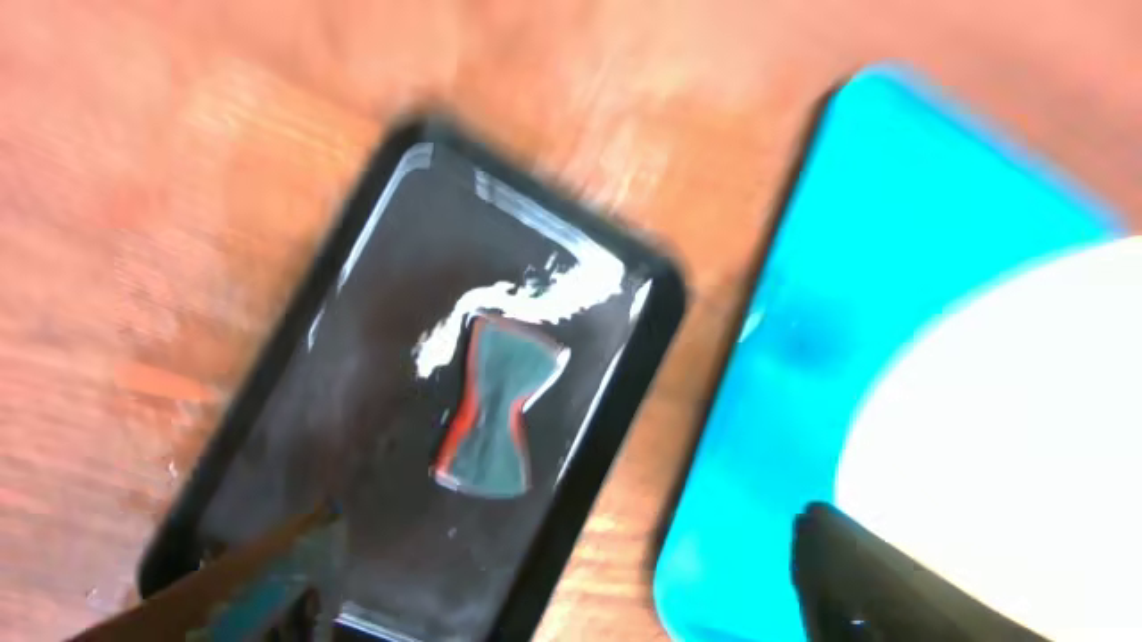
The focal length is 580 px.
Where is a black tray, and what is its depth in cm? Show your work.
Pixel: (454, 230)
Endpoints: (268, 343), (580, 523)
Size in the image = √((580 − 268)² + (523 − 343)²) = 360 px
Physical size ≈ 19.9 cm
Distance = focal length × physical size ÷ size in the image = 580 × 19.9 ÷ 360 = 32.1 cm
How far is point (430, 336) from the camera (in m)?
0.325
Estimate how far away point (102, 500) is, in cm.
28.1
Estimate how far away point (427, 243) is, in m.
0.325
